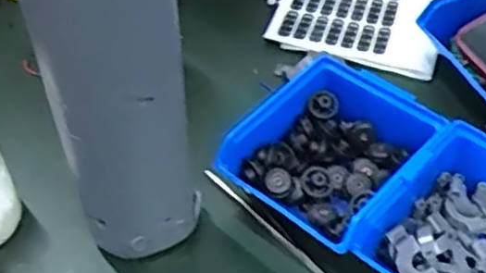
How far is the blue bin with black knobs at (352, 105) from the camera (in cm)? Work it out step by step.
Endpoints: (379, 77), (273, 209)
Real size ≈ 12.8 cm
Apparent size = √((379 - 273)² + (209 - 77)²) = 169 px
Focal length ≈ 690 px
Distance = focal length × real size / apparent size = 690 × 12.8 / 169 = 52.3 cm
